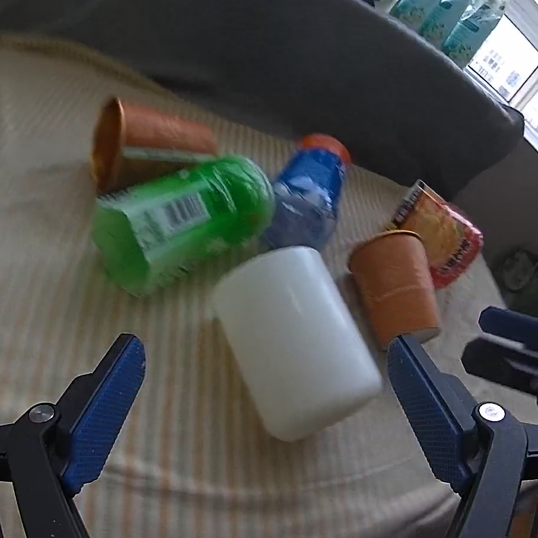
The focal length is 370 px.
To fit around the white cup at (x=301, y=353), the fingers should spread 6.8 centimetres.
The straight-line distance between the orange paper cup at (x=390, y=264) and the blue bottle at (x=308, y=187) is 9.0 centimetres.
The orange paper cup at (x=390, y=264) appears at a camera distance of 28.0 centimetres.
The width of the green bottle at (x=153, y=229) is 5.7 centimetres.
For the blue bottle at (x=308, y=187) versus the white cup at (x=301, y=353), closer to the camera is the white cup.
